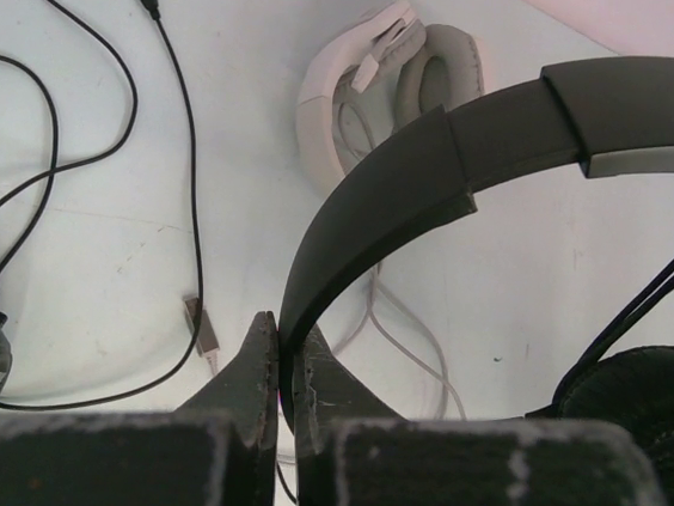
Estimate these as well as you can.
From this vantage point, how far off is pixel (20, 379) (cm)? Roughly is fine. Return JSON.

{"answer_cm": 34}

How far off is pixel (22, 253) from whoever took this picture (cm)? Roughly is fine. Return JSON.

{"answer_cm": 35}

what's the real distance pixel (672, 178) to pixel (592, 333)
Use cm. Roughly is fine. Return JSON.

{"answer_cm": 30}

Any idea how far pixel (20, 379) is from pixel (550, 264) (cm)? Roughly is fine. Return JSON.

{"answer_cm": 56}

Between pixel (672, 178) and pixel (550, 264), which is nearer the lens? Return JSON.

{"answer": "pixel (550, 264)"}

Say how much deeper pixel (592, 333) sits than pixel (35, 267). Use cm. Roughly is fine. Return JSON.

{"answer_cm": 29}

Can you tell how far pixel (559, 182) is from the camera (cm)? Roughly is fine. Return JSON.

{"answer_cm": 66}

